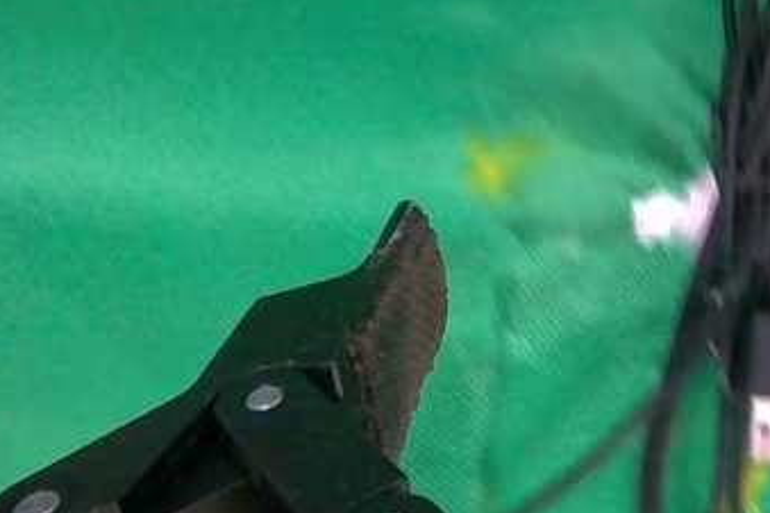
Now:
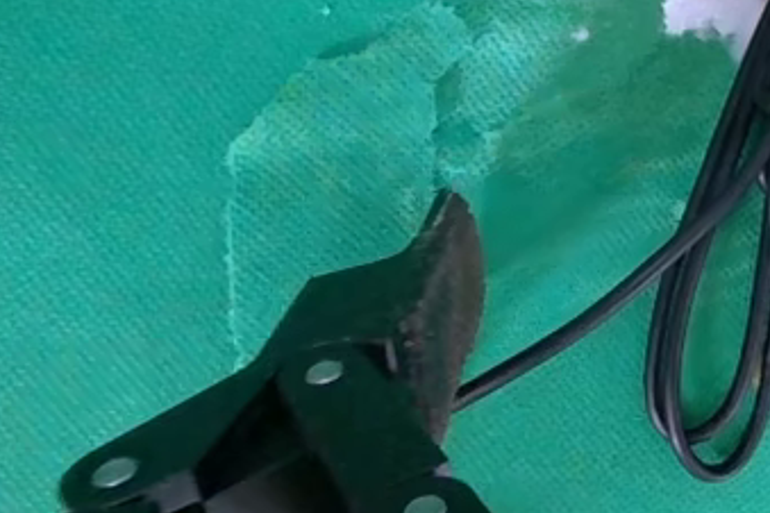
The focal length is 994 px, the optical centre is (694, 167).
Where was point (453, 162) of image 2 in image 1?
[476, 355]
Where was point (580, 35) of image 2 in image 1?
[571, 250]
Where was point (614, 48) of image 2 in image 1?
[597, 257]
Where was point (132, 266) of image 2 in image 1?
hidden
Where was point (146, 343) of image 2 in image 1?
out of view
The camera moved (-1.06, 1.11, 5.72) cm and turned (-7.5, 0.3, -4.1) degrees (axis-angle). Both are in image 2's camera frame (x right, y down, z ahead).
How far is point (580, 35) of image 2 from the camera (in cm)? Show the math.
Match in image 1: (571, 250)
Lens distortion: small
Without the rotation = (571, 250) rotated by (7.5, -0.3, 4.1) degrees = (565, 111)
Shift in y = 111 − 35 = 76 px
Pixels from centre = 111 − 167 = -56 px
Depth = (focal length × move down − pixels from centre × move ahead) / shift = (994 × 1.11 − (-56) × 5.72) / 76 = (1103.34 − (-320.32)) / 76 = 1423.66 / 76 = 18.7 cm
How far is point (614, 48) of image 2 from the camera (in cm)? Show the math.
Match in image 1: (597, 257)
Lens distortion: small
Without the rotation = (597, 257) rotated by (7.5, -0.3, 4.1) degrees = (590, 119)
Shift in y = 119 − 48 = 71 px
Pixels from centre = 119 − 167 = -48 px
Depth = (focal length × move down − pixels from centre × move ahead) / shift = (994 × 1.11 − (-48) × 5.72) / 71 = (1103.34 − (-274.56)) / 71 = 1377.9 / 71 = 19.4 cm
